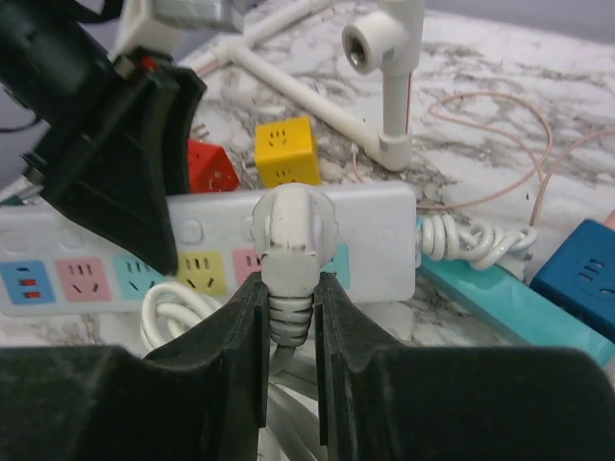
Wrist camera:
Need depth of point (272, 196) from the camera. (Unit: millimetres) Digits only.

138

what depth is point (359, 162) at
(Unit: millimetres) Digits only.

427

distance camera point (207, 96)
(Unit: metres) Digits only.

0.565

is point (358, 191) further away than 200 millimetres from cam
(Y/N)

Y.

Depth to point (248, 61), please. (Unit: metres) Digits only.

0.557

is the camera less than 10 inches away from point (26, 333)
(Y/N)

N.

